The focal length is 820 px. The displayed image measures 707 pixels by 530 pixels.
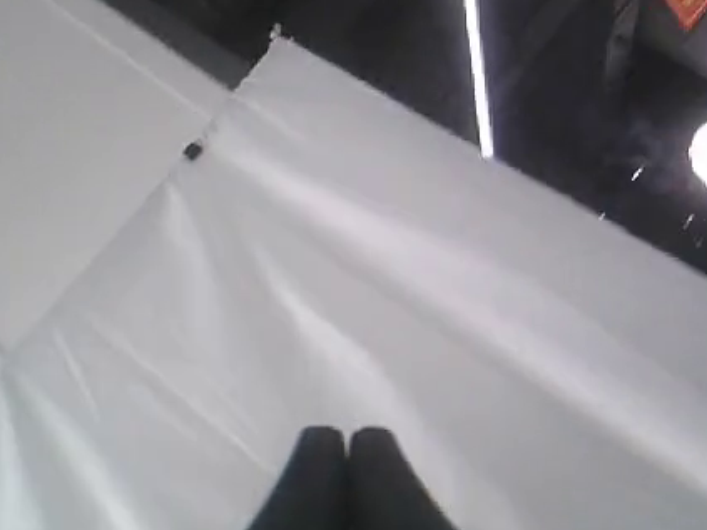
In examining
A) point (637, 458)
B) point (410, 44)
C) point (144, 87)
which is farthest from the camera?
point (410, 44)

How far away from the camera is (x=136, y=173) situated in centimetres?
68.8

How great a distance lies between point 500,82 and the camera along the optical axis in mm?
1969

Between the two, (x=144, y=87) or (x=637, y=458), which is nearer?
(x=637, y=458)

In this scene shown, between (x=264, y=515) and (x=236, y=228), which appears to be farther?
(x=236, y=228)

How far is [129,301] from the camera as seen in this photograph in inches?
24.84

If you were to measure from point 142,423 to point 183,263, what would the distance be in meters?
0.126

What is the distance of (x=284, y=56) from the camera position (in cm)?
71.2

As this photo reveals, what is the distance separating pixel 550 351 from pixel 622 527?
0.392 ft

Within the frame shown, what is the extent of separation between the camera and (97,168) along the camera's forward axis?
0.697 m

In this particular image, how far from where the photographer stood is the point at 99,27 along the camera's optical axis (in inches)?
29.59

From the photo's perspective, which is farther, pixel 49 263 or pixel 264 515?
pixel 49 263

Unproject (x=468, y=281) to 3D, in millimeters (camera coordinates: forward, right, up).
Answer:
(592, 82, -12)

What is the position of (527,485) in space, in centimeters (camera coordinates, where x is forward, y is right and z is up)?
(54.7, 11.4, -14.5)

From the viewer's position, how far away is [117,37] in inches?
29.28

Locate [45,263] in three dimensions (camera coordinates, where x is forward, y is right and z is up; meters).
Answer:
(0.670, -0.252, 0.001)

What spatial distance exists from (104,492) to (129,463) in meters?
0.024

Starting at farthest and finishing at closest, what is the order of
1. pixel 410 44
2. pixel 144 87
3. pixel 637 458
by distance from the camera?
1. pixel 410 44
2. pixel 144 87
3. pixel 637 458

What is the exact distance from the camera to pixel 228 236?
63.6 centimetres

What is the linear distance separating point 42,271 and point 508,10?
1.521 m

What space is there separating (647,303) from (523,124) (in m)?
1.418

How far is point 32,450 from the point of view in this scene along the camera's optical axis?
1.913ft
